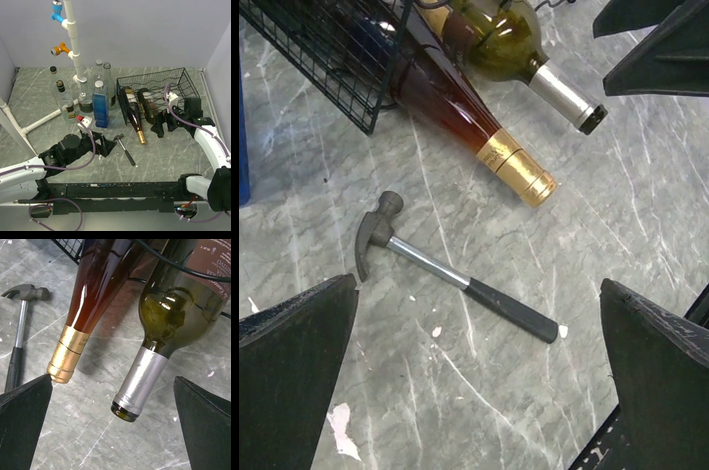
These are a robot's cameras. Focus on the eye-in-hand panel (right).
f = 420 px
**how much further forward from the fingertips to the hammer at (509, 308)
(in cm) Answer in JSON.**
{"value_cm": 7.7}

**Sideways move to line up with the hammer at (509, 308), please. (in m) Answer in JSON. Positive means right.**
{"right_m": 0.017}

